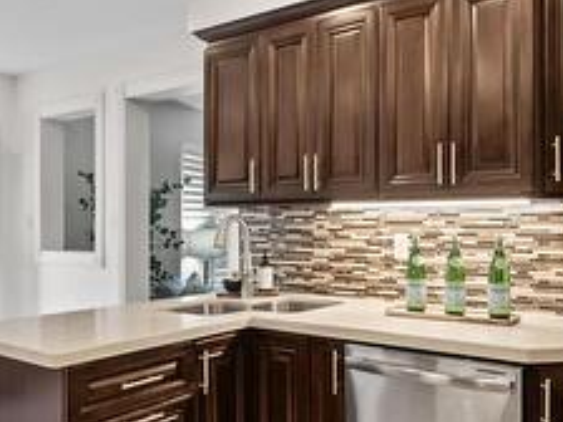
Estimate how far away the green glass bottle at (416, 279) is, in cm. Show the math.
Edges: (415, 236), (415, 312)
True size ≈ 32.3 cm
Size in the image = 312 − 236 = 76 px
Focal length ≈ 590 px
Depth = focal length × true size / size in the image = 590 × 32.3 / 76 = 250.8 cm
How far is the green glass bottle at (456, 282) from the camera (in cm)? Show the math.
Edges: (454, 237), (454, 316)
True size ≈ 31.8 cm
Size in the image = 316 − 237 = 79 px
Depth = focal length × true size / size in the image = 590 × 31.8 / 79 = 237.5 cm
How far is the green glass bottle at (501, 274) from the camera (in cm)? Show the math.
Edges: (499, 239), (499, 319)
True size ≈ 31.1 cm
Size in the image = 319 − 239 = 80 px
Depth = focal length × true size / size in the image = 590 × 31.1 / 80 = 229.4 cm
